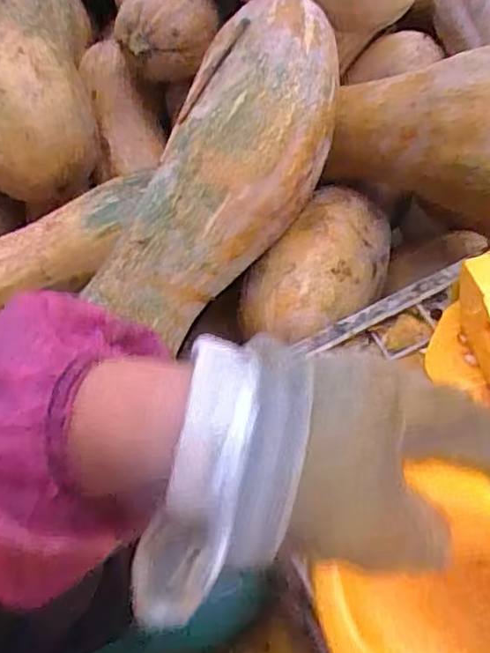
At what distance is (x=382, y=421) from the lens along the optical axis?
0.607 feet

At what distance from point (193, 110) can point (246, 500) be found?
13.24 inches

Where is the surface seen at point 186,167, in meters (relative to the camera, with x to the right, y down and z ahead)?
(-0.042, -0.115, 0.429)

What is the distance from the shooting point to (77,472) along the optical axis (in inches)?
8.38

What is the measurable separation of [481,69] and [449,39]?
0.23 metres

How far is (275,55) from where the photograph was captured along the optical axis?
427 mm

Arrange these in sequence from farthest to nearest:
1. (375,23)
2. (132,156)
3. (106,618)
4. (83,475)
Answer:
1. (132,156)
2. (375,23)
3. (106,618)
4. (83,475)

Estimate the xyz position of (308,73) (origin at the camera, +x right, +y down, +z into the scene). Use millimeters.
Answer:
(48, -189, 436)

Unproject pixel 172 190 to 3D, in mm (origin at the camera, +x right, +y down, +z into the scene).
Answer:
(-52, -99, 433)

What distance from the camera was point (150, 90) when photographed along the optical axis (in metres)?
0.62

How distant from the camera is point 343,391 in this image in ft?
0.61

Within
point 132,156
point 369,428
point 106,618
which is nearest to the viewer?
point 369,428

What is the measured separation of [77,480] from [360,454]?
99 mm

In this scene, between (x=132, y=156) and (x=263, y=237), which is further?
(x=132, y=156)

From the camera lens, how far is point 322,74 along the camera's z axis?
447 mm

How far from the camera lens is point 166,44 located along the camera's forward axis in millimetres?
569

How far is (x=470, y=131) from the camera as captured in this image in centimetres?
42.3

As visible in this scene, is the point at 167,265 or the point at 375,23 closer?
the point at 167,265

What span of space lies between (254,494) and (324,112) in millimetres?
358

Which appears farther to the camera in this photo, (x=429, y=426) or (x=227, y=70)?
(x=227, y=70)

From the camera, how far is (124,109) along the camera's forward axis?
64.3 centimetres

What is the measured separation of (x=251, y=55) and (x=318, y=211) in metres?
0.14

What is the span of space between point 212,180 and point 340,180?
0.18m
